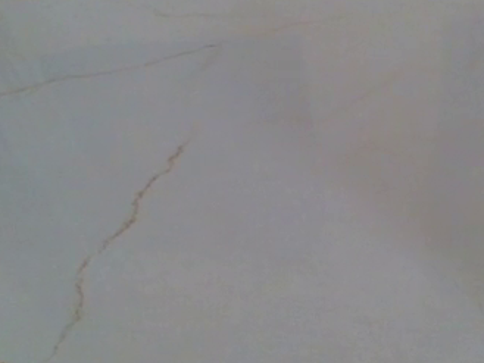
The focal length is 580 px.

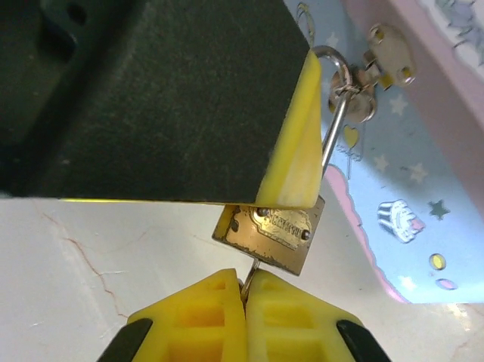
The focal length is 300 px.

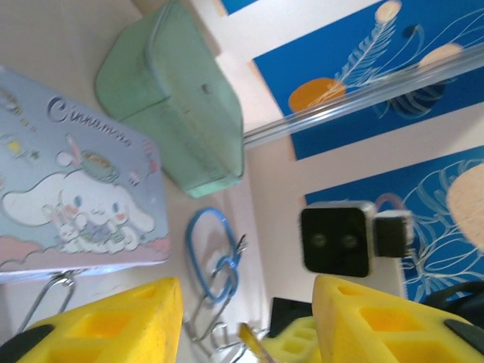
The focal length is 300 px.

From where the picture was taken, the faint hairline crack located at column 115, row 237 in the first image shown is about 218 mm away.
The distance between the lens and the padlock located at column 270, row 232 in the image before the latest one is 81 mm.
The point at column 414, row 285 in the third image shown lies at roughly 654 mm from the camera.
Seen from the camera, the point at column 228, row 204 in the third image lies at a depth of 651 mm.
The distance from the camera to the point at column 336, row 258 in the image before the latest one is 159 mm.
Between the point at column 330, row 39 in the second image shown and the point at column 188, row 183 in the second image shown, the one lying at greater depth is the point at column 330, row 39 in the second image shown.
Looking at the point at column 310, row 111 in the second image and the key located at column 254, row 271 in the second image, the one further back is the key located at column 254, row 271 in the second image.
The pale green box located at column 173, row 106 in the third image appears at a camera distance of 364 mm.
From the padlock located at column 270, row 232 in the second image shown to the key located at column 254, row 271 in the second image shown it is 16 mm.
